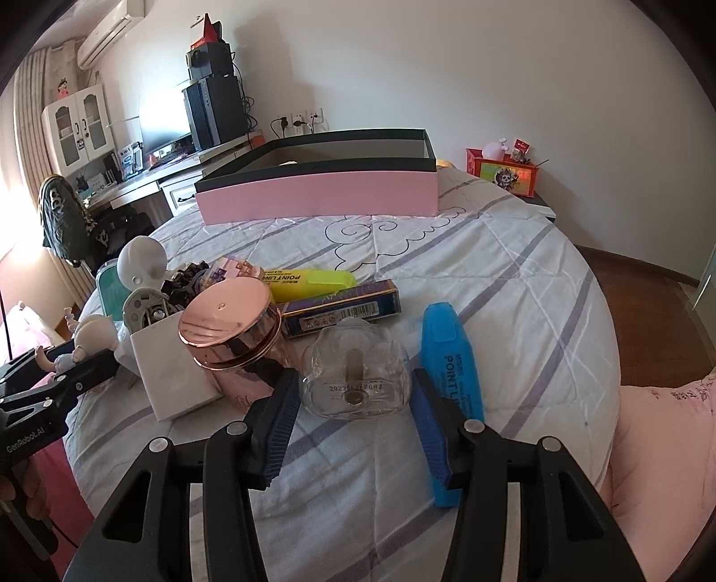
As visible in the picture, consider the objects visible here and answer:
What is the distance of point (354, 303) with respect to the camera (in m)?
0.147

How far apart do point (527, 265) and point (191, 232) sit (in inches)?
14.63

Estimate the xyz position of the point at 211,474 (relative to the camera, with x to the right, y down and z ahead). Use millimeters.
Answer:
(-36, 43, 54)

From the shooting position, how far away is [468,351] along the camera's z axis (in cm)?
11.5

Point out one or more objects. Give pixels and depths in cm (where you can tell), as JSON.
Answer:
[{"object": "bed", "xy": [514, 277], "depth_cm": 17.5}, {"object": "glass bottle", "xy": [355, 380]}]

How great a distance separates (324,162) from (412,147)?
0.245m

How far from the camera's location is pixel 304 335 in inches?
5.99

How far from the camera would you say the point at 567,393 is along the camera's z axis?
0.106m

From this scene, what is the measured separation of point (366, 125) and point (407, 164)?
1.244 metres

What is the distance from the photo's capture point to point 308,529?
0.080 m

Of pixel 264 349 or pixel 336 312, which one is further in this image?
pixel 336 312

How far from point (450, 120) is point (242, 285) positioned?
1429mm

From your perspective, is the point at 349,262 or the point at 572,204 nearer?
the point at 349,262

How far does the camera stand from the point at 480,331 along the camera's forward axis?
145mm

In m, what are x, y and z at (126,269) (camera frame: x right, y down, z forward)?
(-0.166, -0.028, 0.150)

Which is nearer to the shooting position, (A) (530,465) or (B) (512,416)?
(A) (530,465)

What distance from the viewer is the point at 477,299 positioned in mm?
163

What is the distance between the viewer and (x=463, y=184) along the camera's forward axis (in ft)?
1.042
